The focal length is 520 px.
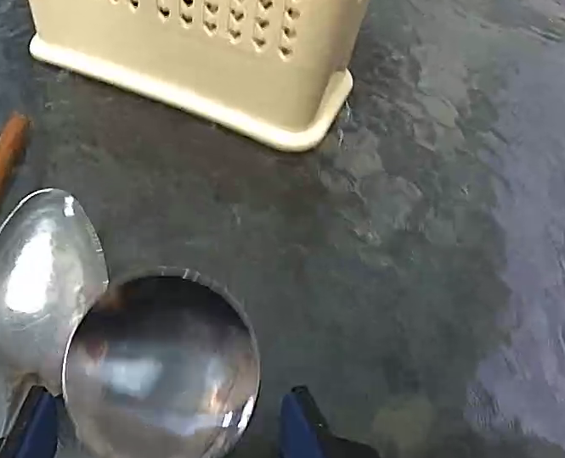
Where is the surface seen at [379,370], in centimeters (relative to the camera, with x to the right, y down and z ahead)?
(2.8, 3.9, 14.3)

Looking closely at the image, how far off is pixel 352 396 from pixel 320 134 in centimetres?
9.7

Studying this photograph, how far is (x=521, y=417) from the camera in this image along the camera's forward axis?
141 mm

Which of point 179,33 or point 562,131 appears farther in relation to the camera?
point 562,131

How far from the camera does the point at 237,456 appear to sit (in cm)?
12.0

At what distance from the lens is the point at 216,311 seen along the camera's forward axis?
0.387ft

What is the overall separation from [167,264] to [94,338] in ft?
0.150

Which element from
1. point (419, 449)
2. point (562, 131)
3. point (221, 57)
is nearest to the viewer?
point (419, 449)

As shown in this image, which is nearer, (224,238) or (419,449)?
(419,449)

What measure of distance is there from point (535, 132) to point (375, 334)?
154 millimetres

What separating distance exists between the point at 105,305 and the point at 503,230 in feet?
0.484

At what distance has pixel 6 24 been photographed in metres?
0.222

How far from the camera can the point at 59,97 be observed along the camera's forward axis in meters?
0.190

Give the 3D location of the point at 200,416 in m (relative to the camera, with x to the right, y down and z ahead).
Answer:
(-0.017, 0.041, 0.107)

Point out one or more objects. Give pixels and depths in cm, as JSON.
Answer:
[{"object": "wooden-handled spoon", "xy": [164, 377], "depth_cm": 10.8}]

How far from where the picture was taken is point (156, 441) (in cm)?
10.3

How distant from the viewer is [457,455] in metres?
0.131

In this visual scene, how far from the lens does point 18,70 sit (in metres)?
0.199
